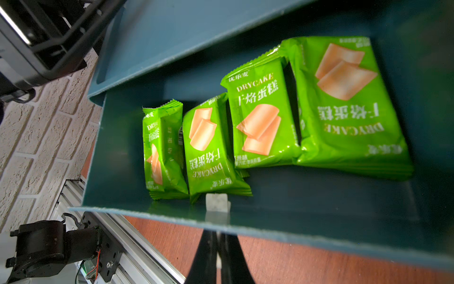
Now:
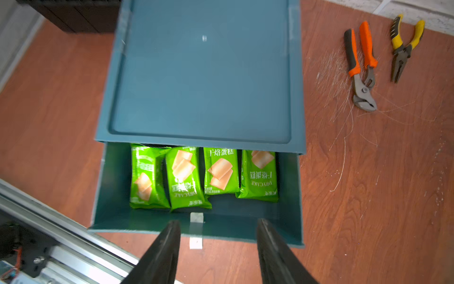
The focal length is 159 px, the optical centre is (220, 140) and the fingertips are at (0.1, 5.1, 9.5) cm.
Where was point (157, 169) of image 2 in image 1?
[167, 138]
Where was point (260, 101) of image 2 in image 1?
out of view
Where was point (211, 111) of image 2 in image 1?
out of view
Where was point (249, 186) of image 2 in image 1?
[320, 135]
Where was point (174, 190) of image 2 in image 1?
[193, 167]
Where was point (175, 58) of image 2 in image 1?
out of view
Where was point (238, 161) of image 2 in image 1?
[290, 97]
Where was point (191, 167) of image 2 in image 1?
[212, 128]
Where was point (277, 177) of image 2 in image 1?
[397, 112]
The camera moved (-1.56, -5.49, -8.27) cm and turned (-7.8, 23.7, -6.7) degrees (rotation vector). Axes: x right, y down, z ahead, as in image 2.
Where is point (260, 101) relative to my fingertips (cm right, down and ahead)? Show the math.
Same point in image 1: out of view, so can't triangulate
Estimated depth: about 14.6 cm
Right of the camera: about 3.7 cm
Down from the camera: about -3.3 cm
Offset = (right, down, depth) - fingertips = (3.7, -3.3, 14.6) - (0.1, 5.1, 9.5) = (3.6, -8.4, 5.1) cm
Between the fingers? no
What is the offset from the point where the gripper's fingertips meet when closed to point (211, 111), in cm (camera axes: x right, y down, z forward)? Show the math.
Same point in image 1: out of view, so can't triangulate
Estimated depth: about 14.8 cm
Right of the camera: about -0.8 cm
Down from the camera: about -2.5 cm
Offset = (right, down, depth) - fingertips = (-0.8, -2.5, 14.8) - (0.1, 5.1, 9.5) = (-0.9, -7.6, 5.3) cm
Between the fingers? no
